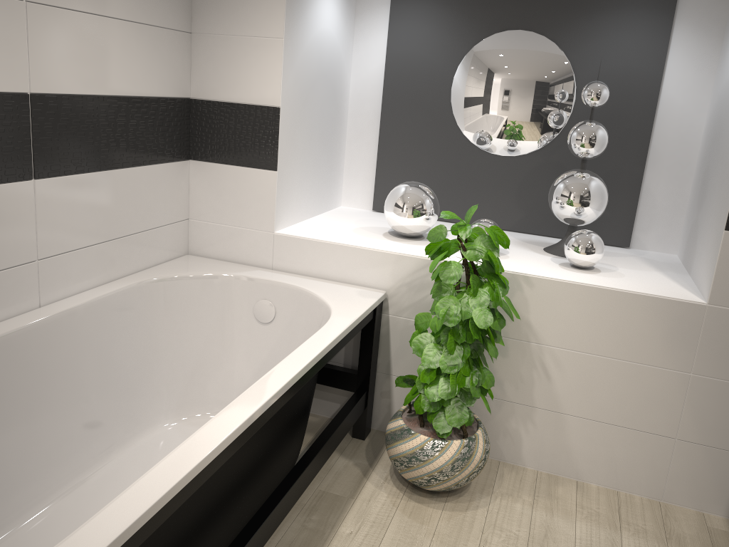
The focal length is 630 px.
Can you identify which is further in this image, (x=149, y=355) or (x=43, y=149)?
(x=149, y=355)

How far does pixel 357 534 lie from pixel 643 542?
3.44 ft

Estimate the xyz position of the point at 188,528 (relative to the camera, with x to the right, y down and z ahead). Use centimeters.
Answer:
(-46, 71, 163)

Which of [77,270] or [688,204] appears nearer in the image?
[77,270]

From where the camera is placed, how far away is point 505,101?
3151 mm

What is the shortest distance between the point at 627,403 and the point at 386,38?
2.14 m

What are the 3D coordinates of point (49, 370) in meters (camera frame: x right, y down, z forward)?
(-1.08, 0.40, 2.16)

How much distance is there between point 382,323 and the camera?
278cm

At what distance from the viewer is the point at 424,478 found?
2.36m

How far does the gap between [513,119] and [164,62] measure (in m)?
1.67

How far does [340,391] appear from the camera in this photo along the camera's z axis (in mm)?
2924

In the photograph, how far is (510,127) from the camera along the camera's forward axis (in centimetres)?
318

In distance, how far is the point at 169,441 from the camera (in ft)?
8.57

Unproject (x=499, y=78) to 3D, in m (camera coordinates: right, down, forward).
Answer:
(0.67, -0.87, 3.14)

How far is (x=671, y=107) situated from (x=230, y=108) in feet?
6.76

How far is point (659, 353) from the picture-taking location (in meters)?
2.43

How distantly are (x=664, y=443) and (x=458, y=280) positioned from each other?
1104mm

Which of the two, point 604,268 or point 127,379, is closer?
point 127,379

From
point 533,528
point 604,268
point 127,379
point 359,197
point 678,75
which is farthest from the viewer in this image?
point 359,197

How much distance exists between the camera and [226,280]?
9.12 feet

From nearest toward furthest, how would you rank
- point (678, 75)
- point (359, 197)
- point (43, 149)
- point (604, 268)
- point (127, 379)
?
point (43, 149) < point (127, 379) < point (604, 268) < point (678, 75) < point (359, 197)

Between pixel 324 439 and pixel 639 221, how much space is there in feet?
6.28

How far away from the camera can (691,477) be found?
2487 millimetres
